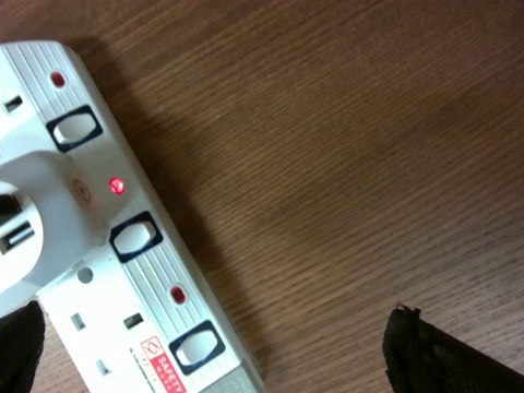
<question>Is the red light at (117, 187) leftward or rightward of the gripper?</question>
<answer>left</answer>
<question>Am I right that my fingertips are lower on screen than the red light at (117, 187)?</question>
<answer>yes</answer>
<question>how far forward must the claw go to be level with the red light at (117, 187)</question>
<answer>6.8 cm</answer>
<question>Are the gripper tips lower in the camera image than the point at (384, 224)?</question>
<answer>yes</answer>
